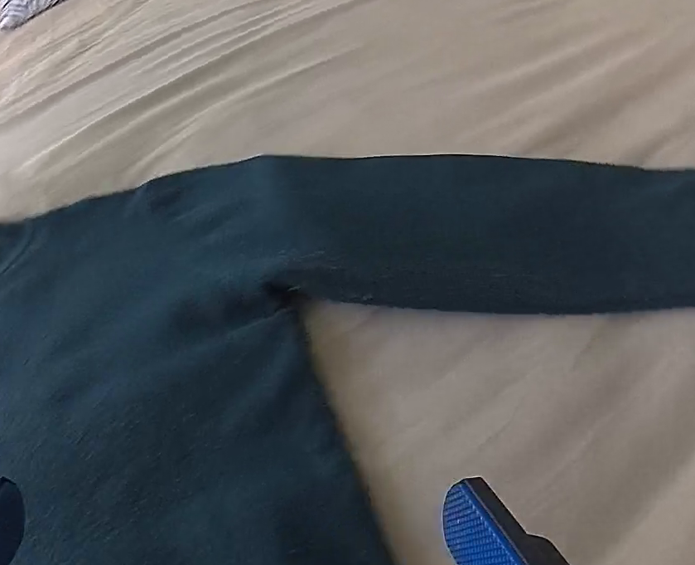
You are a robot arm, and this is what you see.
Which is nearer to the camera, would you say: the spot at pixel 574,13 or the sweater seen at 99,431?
The sweater seen at 99,431 is the nearer one.
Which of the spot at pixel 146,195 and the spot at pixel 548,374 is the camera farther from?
The farther one is the spot at pixel 146,195.
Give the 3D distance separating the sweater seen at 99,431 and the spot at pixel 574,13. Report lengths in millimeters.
I'd say 609 millimeters.
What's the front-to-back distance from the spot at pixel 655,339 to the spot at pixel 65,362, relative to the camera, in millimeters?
Approximately 41 millimeters.
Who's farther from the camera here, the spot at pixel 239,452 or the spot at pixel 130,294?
The more distant is the spot at pixel 130,294.
